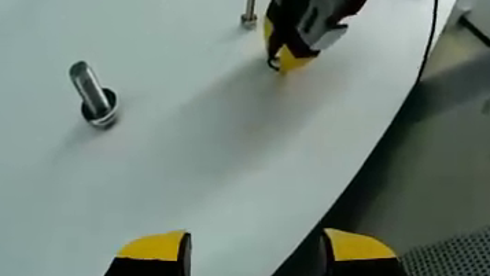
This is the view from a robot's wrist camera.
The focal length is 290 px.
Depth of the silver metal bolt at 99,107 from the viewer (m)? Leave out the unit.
0.226
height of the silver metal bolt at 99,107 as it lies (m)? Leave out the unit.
0.068
